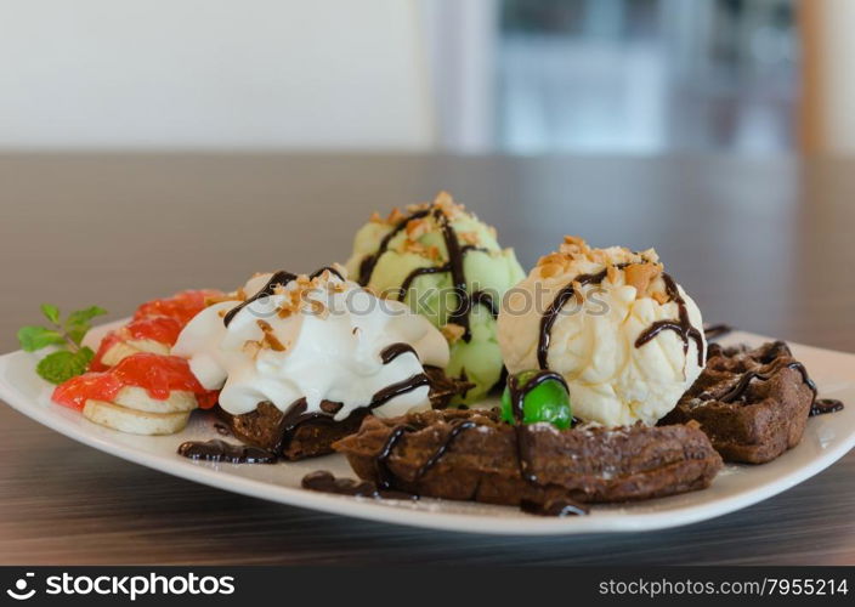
| the green candy ball est. width | 1.8cm |
| the waffle piece located at 527,458 span | 9.4cm |
